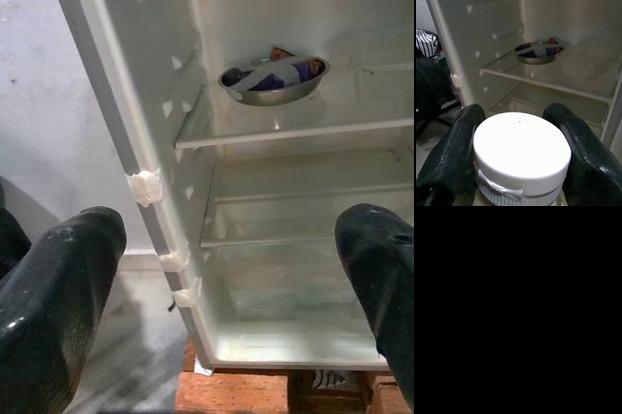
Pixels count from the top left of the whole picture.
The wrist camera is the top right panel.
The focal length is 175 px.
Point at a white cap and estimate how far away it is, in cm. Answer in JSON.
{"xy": [521, 150], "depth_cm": 6.3}
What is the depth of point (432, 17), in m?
0.422
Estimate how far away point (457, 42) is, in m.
0.470
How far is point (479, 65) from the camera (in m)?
0.556
